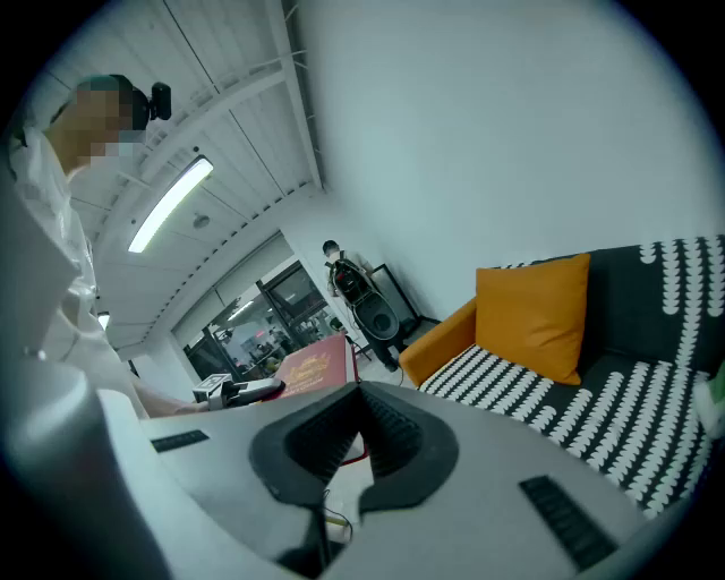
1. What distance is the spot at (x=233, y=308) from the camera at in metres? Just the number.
2.64
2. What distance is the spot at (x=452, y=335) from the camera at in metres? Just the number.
0.78
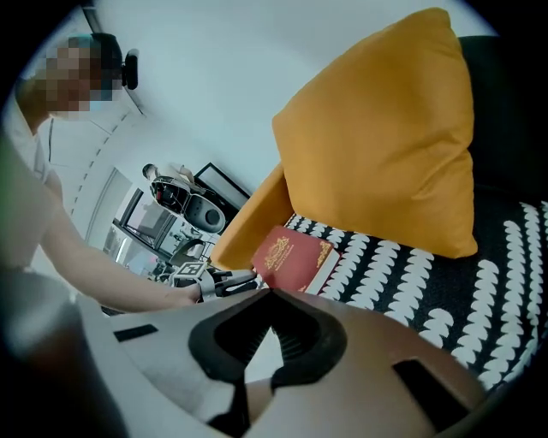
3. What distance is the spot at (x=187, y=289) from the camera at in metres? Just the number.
0.21
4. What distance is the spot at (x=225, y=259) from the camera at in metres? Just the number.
0.48
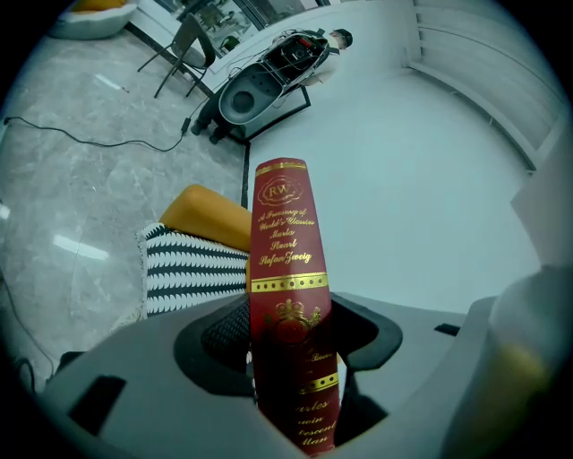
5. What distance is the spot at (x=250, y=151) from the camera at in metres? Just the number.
1.44
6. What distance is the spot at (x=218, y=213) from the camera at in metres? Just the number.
0.36
